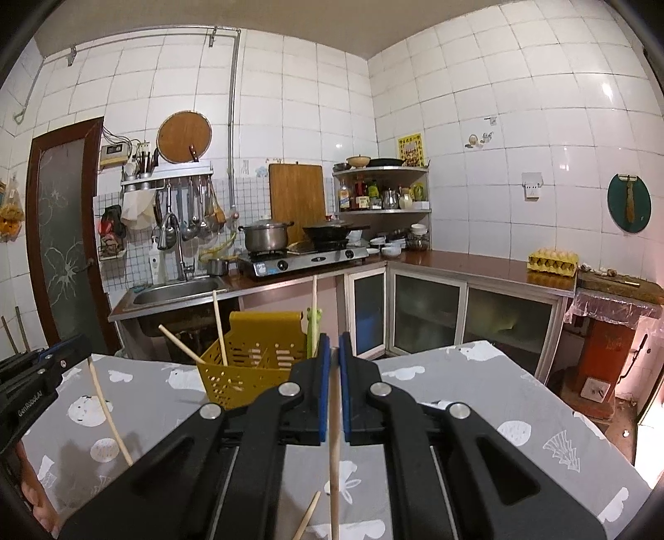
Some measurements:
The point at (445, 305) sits 128 cm from the camera.
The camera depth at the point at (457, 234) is 170 cm.
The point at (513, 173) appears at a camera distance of 125 cm.
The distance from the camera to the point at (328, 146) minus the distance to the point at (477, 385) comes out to 152 cm.
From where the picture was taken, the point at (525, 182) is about 119 cm away.
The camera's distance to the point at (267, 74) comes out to 148 cm.
